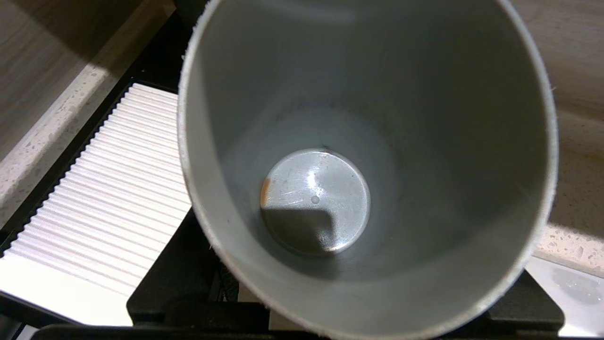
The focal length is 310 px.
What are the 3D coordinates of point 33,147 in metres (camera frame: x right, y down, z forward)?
(-0.194, -0.020, 0.219)

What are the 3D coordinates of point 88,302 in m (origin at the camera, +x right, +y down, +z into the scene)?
(-0.107, 0.064, 0.152)

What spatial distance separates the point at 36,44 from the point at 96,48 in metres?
0.049

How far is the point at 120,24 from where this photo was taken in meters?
0.272

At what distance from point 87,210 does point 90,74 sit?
139 mm

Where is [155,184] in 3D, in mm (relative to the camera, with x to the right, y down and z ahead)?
(-88, 6, 183)

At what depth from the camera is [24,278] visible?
156 mm

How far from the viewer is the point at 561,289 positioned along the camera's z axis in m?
0.276

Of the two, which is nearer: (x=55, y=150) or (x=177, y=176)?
(x=177, y=176)

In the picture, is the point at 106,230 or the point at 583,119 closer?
the point at 106,230

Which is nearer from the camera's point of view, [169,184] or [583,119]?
[169,184]

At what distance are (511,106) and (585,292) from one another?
1.068 ft

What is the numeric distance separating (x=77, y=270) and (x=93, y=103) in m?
0.146

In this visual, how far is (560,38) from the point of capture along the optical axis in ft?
0.716

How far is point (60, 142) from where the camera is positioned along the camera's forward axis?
0.750 ft

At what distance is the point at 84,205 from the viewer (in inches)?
6.91

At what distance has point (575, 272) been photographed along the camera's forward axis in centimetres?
25.2

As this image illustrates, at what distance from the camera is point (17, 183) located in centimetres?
20.9

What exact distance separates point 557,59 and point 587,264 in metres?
0.163

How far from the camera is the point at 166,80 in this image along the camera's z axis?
218 mm

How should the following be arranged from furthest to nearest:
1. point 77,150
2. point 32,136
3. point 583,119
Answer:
point 583,119 > point 32,136 > point 77,150

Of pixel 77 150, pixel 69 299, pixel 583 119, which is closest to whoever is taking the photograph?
pixel 69 299
